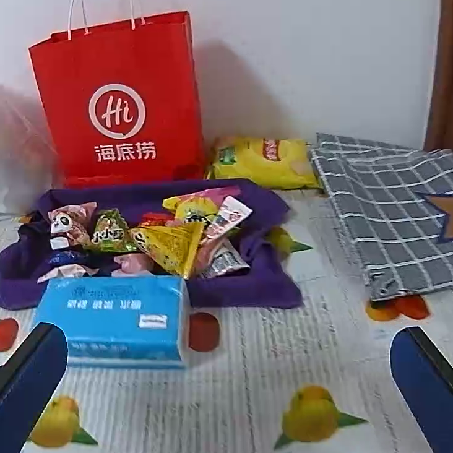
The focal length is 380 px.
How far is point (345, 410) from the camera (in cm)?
31.3
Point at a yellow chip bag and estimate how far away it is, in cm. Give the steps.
Pixel: (171, 245)
Edge pixels: (129, 231), (196, 250)
Size in the image = sqrt((196 - 129)^2 + (250 - 231)^2) = 70 px
Real size: about 7.9 cm
Depth = focal length * real size / size in the image = 380 * 7.9 / 70 = 42.9 cm
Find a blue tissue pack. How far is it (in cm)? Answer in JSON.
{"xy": [113, 321], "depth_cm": 34.1}
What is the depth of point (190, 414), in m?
0.32
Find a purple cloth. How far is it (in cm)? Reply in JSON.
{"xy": [20, 262], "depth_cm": 46.4}
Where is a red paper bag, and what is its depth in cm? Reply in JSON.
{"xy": [116, 86], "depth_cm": 48.8}
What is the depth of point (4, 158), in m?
0.51
